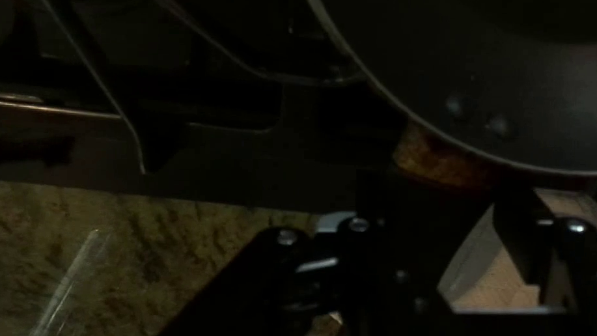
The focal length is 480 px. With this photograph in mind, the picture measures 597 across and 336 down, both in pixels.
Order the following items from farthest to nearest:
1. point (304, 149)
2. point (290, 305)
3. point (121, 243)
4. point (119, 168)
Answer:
point (121, 243), point (119, 168), point (304, 149), point (290, 305)

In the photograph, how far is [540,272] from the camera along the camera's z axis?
12.7 cm

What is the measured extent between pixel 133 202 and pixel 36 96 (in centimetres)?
9.8

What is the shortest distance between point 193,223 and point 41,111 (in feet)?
0.398

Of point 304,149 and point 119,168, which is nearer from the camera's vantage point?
point 304,149

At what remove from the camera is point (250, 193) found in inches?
11.71

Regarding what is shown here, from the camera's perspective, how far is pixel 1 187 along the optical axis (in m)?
0.324

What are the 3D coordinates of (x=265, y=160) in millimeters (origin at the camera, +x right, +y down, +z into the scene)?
(-18, -4, 275)

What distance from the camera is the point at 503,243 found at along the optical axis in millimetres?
157

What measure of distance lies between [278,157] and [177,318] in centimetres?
15.6

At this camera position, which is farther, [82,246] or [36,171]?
[82,246]

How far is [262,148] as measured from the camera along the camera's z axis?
0.804 feet

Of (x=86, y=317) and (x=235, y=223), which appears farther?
(x=86, y=317)

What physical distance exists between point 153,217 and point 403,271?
0.263 m

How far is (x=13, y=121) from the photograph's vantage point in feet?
0.816

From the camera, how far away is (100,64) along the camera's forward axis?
0.641 feet

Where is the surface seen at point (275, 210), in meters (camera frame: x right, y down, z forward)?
(-0.014, 0.028, 0.319)

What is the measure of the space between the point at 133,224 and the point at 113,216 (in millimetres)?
13

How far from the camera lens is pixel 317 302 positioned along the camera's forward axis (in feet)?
0.392

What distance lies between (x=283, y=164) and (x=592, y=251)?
186mm

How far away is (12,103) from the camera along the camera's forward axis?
0.244 m

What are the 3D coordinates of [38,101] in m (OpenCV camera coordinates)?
(-0.125, -0.032, 0.246)

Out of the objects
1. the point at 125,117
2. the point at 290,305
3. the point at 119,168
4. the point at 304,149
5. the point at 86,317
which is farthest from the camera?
the point at 86,317
